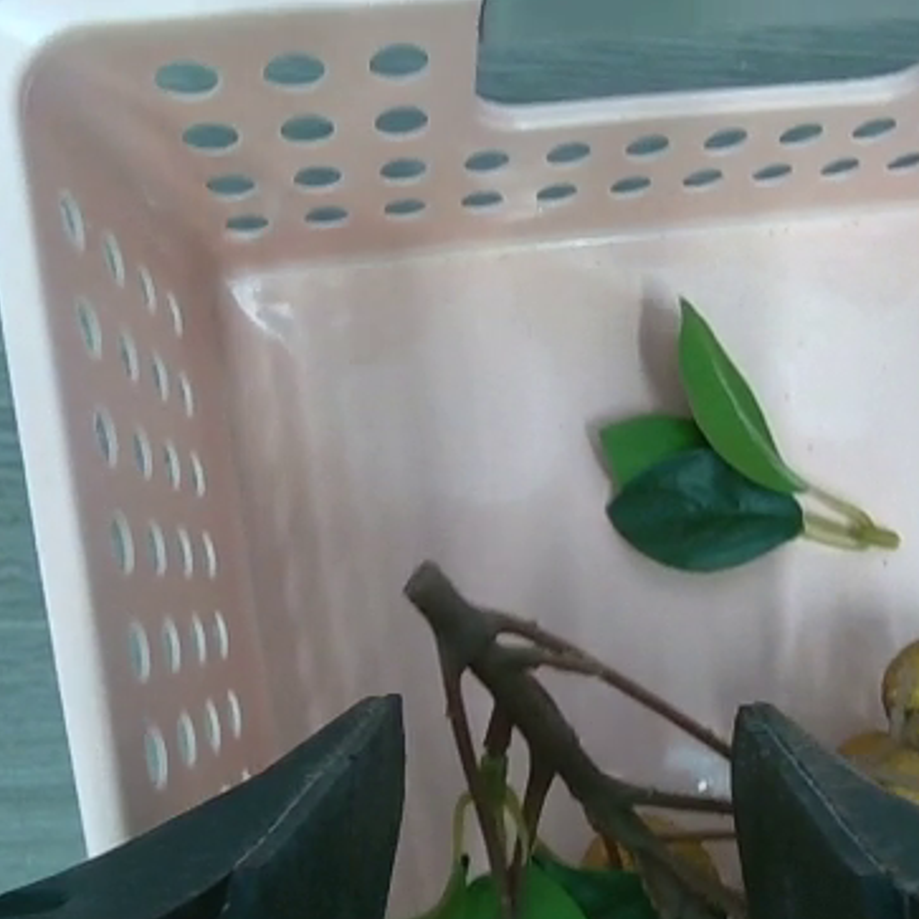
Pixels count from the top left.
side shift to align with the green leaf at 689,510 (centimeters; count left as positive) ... -2.6
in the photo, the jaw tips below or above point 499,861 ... above
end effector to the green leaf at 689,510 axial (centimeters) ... 6.8
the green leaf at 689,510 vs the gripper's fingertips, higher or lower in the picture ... higher
